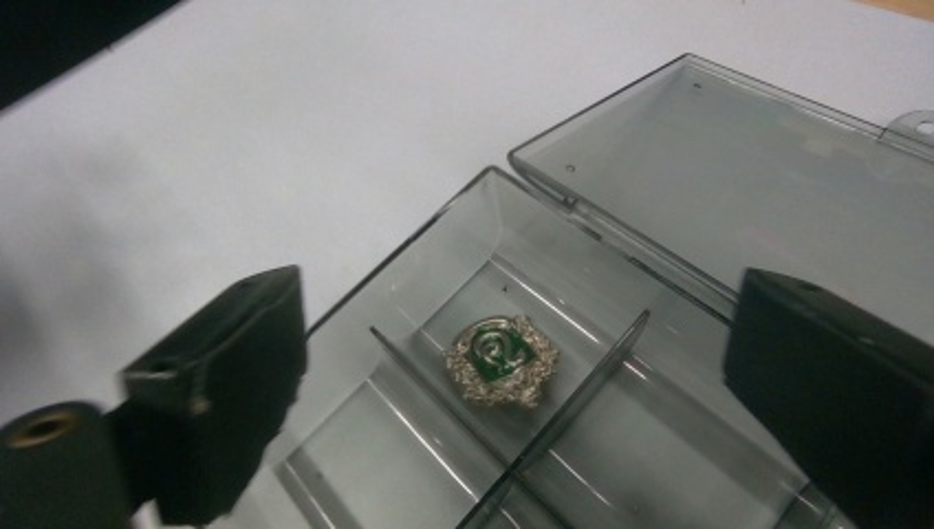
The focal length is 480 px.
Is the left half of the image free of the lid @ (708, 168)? yes
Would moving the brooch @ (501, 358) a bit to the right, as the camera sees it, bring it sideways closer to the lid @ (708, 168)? yes
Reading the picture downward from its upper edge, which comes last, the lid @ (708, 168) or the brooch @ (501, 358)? the brooch
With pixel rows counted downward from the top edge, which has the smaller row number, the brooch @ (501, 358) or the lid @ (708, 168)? the lid
